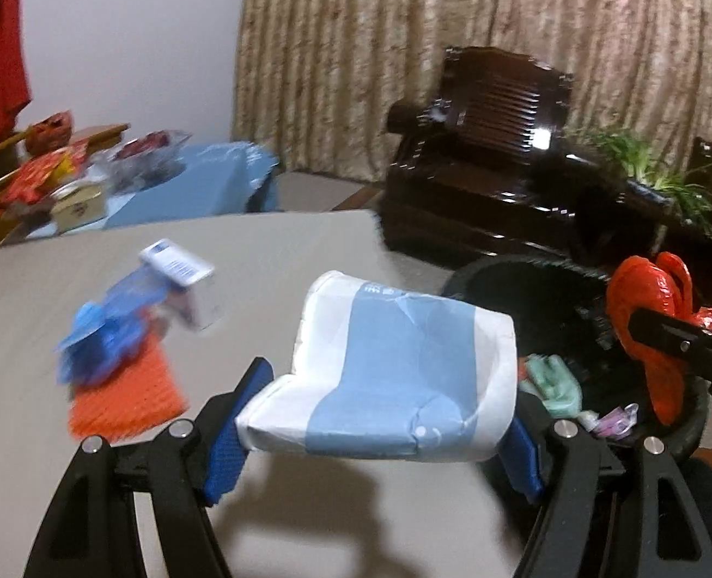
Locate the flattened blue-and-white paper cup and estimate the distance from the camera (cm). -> column 398, row 380, 9.6 centimeters
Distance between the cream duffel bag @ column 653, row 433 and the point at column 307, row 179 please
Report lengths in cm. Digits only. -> not found
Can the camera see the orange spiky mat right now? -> yes
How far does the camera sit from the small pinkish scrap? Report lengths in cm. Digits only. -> 27.9
